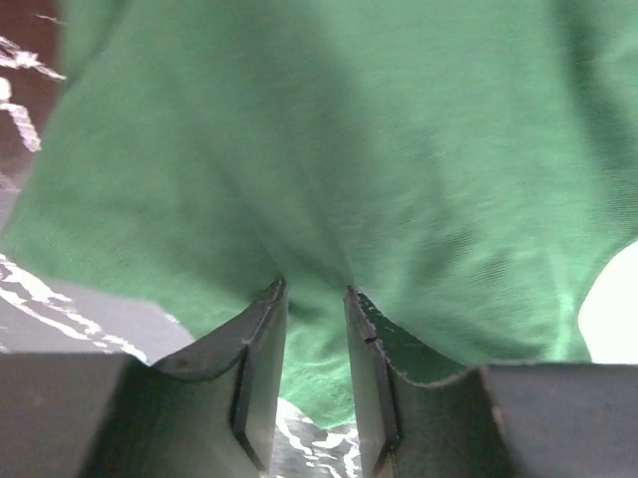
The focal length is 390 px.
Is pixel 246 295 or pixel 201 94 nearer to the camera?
pixel 201 94

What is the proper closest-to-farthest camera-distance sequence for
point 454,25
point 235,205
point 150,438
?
1. point 150,438
2. point 454,25
3. point 235,205

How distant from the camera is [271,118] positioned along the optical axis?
126 mm

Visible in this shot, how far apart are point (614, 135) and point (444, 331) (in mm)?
92

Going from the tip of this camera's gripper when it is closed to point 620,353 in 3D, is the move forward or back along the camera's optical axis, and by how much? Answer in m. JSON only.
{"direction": "forward", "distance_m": 0.024}

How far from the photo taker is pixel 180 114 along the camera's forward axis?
0.125 meters

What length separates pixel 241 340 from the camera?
0.288 feet

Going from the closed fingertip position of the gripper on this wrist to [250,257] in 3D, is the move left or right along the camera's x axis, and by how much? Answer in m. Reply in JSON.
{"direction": "left", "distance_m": 0.025}

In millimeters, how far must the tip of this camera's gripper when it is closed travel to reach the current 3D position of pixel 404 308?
37

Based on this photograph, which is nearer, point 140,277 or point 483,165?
point 483,165

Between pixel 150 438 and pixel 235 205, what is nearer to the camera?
pixel 150 438

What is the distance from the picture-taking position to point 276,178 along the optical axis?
0.136 metres

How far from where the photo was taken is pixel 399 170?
0.432 ft

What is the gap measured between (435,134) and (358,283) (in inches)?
2.45

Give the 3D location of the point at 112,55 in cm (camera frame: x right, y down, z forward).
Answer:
(-6.4, -5.7, 11.7)

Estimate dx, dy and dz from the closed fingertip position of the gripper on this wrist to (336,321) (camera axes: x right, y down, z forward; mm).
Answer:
(9, 14, 15)

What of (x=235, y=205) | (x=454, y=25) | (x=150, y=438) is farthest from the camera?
(x=235, y=205)

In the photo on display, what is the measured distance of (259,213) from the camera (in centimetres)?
14.3

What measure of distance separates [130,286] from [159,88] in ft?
0.265

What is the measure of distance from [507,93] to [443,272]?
6.5 cm

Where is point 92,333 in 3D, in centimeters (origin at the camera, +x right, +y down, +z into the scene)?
(-10.4, 4.1, 17.5)

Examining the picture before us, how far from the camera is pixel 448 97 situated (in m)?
0.121

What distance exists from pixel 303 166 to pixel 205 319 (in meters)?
0.081

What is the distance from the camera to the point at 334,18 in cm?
11.0

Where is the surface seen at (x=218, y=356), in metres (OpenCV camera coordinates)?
(-0.020, 0.023, 0.077)

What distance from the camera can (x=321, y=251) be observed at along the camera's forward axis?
149 mm

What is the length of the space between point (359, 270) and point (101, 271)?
4.03 inches
